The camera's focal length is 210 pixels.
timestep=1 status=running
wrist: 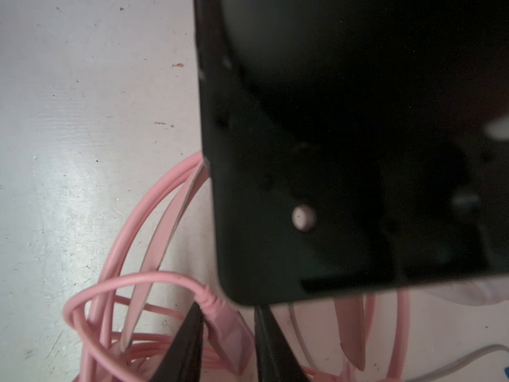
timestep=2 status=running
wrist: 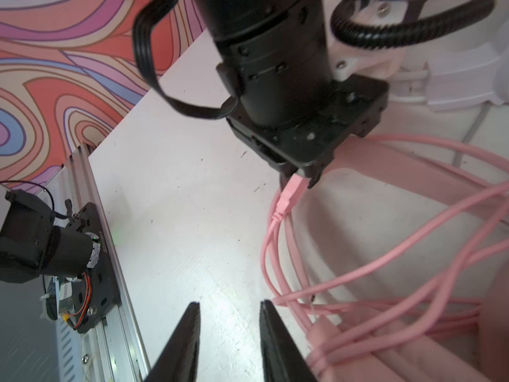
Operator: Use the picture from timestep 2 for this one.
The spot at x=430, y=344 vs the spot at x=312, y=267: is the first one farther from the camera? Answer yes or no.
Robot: No
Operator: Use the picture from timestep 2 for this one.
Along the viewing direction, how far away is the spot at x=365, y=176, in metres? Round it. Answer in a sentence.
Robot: The depth is 0.23 metres.
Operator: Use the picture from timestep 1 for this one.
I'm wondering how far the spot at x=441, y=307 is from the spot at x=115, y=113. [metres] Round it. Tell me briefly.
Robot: ~0.39 metres
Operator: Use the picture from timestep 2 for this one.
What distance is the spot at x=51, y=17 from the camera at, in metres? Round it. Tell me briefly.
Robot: Estimated at 0.35 metres.
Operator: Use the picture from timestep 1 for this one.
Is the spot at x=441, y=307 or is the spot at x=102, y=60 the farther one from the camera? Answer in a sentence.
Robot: The spot at x=441, y=307 is further.
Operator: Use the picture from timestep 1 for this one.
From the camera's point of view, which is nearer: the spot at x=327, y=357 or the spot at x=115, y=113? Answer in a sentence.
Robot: The spot at x=115, y=113 is nearer the lens.
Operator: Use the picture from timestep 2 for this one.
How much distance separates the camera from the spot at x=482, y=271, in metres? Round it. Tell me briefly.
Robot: Looks like 0.18 metres.
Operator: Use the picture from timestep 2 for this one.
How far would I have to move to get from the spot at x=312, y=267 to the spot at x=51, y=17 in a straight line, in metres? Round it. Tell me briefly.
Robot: Around 0.59 metres.
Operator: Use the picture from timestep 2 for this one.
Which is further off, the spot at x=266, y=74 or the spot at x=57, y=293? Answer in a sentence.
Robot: It would be the spot at x=57, y=293.
